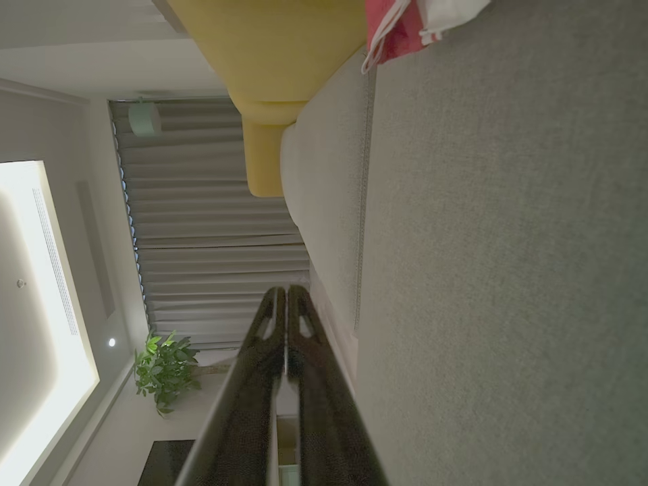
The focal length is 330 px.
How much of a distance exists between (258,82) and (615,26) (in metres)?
1.05

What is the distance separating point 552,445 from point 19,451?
3.32 metres

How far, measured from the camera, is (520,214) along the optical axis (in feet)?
0.52

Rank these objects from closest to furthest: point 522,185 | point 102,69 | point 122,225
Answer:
point 522,185 < point 102,69 < point 122,225

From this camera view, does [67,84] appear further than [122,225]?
No

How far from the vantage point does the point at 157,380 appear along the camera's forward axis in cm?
305.6

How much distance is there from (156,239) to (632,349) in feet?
13.29

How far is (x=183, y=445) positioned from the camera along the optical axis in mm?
2577

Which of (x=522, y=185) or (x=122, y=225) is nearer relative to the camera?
(x=522, y=185)

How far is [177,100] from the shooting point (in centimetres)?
334.3

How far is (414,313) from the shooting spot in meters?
0.25

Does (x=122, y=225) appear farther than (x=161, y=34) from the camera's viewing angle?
Yes

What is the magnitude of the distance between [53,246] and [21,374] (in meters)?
1.04

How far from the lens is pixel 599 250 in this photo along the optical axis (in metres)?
0.12

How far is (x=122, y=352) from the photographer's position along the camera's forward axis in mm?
3666

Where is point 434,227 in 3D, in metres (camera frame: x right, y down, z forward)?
(0.070, -0.009, 0.226)

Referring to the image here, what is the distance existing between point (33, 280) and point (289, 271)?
2.50m

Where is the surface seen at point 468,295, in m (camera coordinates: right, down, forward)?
(0.079, 0.029, 0.190)

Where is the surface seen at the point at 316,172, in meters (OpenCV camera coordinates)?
(-0.019, -0.172, 0.838)

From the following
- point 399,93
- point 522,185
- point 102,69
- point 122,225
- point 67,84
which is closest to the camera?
point 522,185

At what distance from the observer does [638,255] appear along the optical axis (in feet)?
0.36

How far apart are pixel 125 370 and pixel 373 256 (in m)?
4.38

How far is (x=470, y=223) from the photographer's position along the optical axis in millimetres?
190
